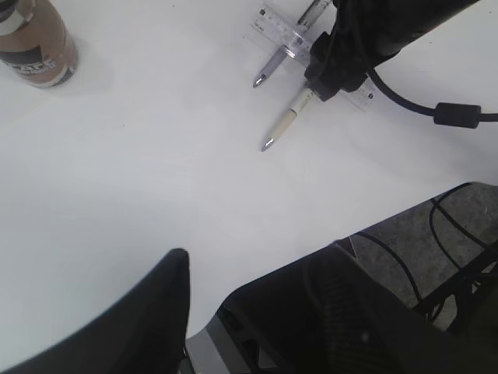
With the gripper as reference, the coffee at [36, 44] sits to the left.
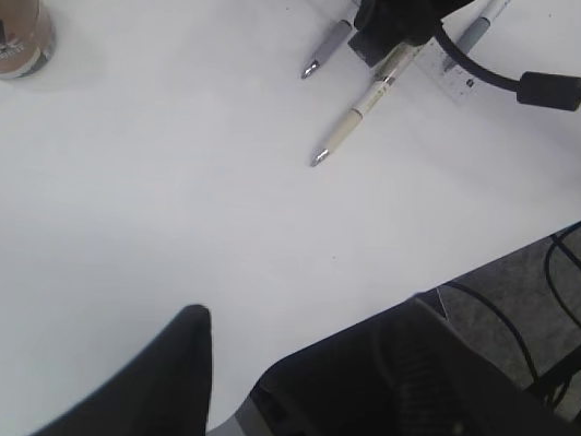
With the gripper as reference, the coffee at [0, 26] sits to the left.
